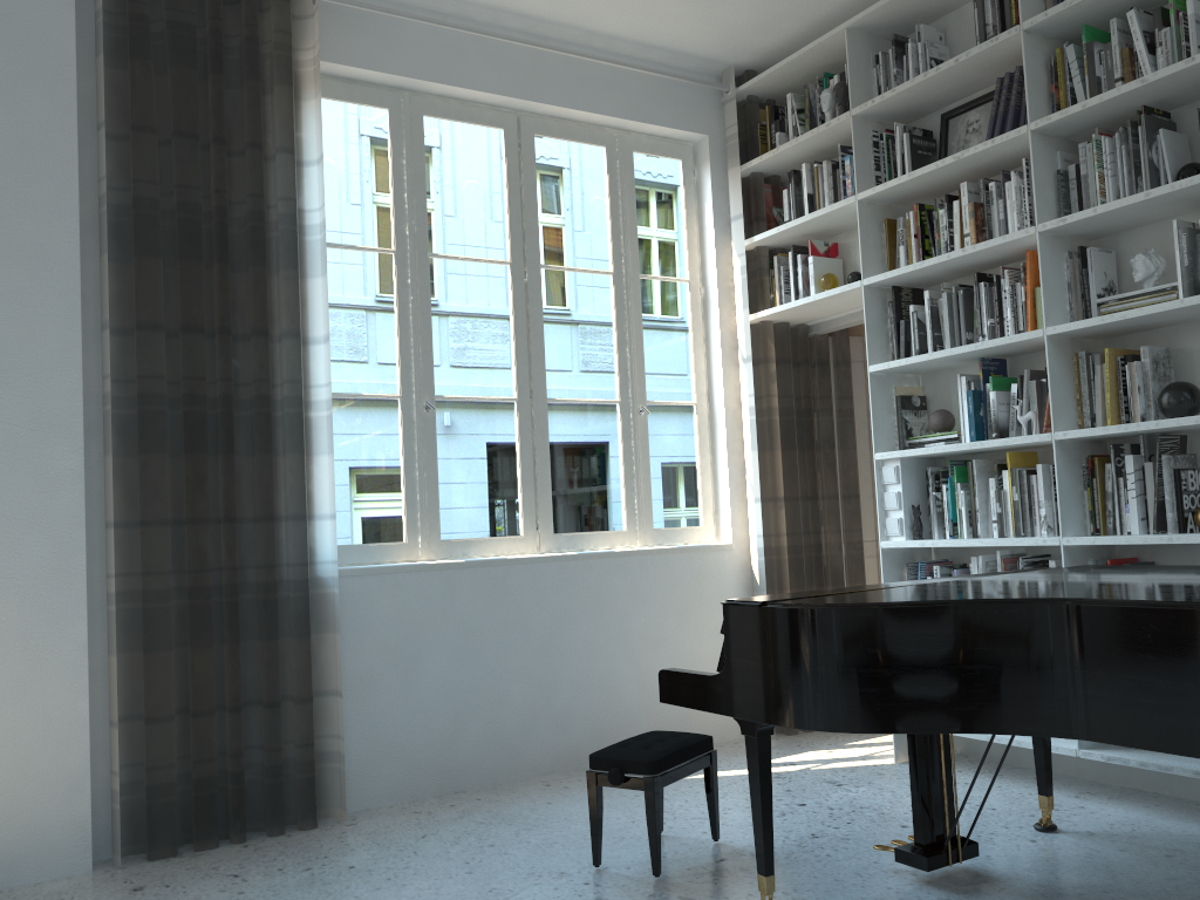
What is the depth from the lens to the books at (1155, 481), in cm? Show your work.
Opposite edges: (1151, 435), (1157, 532)
Actual size across the line of sight ≈ 33.3 cm
Apparent size = √((1157 - 1151)² + (532 - 435)²) = 97 px
Focal length ≈ 1040 px
Depth = focal length × actual size / apparent size = 1040 × 33.3 / 97 = 357.0 cm
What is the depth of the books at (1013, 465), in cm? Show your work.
Opposite edges: (1010, 450), (1010, 496)
Actual size across the line of sight ≈ 17.5 cm
Apparent size = 496 - 450 = 46 px
Depth = focal length × actual size / apparent size = 1040 × 17.5 / 46 = 395.7 cm
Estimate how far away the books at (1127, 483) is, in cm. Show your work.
Opposite edges: (1124, 443), (1133, 533)
Actual size across the line of sight ≈ 31.4 cm
Apparent size = √((1133 - 1124)² + (533 - 443)²) = 90 px
Depth = focal length × actual size / apparent size = 1040 × 31.4 / 90 = 362.8 cm
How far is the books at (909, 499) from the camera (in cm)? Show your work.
Opposite edges: (906, 457), (906, 541)
Actual size across the line of sight ≈ 35.0 cm
Apparent size = 541 - 457 = 84 px
Depth = focal length × actual size / apparent size = 1040 × 35.0 / 84 = 433.3 cm
